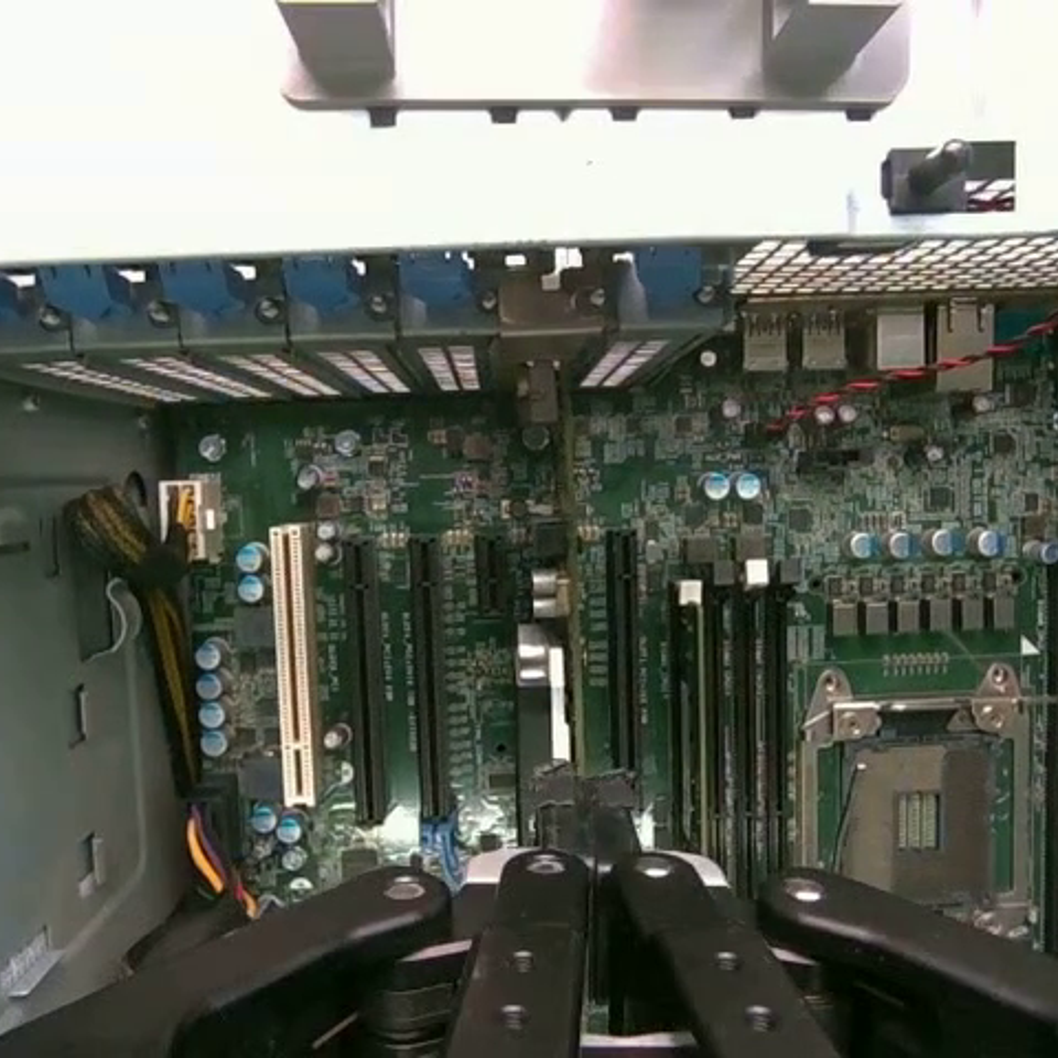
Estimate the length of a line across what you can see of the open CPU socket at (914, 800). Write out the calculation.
Actual size ≈ 7.6 cm
Edges: (802, 804), (1029, 797)
Size in the image = √((1029 − 802)² + (804 − 797)²) = 227 px
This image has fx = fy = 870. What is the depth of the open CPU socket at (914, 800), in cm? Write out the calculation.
Distance from the camera = focal length × actual size / size in the image = 870 × 7.6 / 227 = 29.1 cm
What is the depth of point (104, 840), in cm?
22.5
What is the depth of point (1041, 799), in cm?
28.5
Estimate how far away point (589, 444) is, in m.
0.272
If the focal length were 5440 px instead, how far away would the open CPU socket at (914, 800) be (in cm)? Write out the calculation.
Distance from the camera = focal length × actual size / size in the image = 5440 × 7.6 / 227 = 182.1 cm
